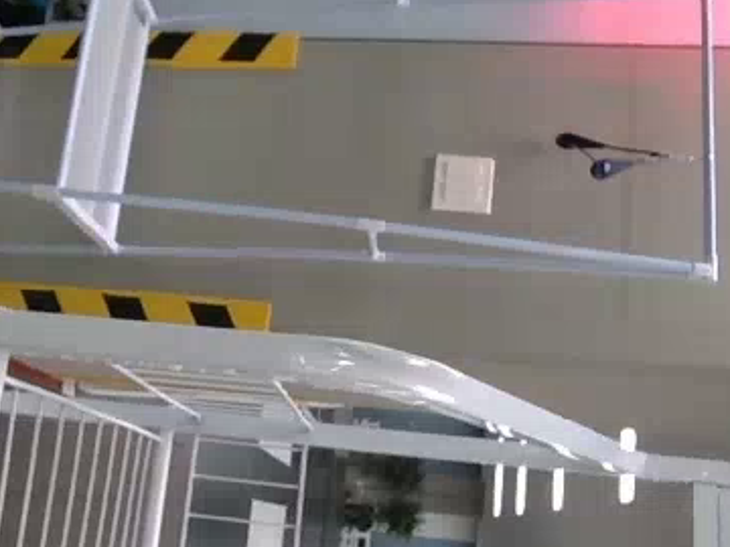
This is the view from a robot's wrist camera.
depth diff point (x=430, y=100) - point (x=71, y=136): 0.4 metres.
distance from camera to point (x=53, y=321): 0.3 metres.
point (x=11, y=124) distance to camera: 1.8 metres.
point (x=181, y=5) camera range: 1.9 metres.
